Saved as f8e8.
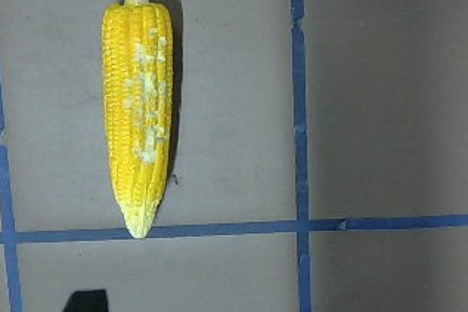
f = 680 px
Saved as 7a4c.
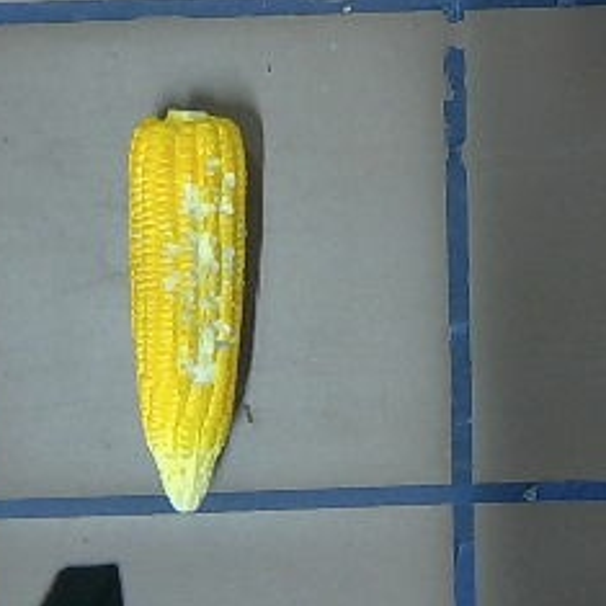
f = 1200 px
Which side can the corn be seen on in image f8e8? left
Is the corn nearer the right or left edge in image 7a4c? left
